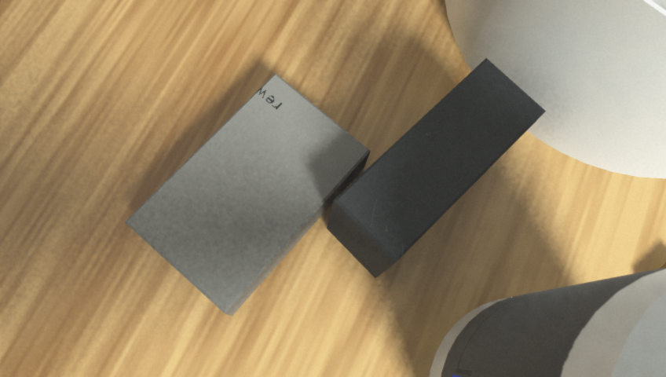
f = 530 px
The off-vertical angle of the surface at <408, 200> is 90°.
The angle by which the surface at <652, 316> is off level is 55°.
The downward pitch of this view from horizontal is 74°.
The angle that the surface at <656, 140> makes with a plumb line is 1°.
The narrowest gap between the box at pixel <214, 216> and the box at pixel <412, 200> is 4mm.
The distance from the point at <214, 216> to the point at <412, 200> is 63mm.
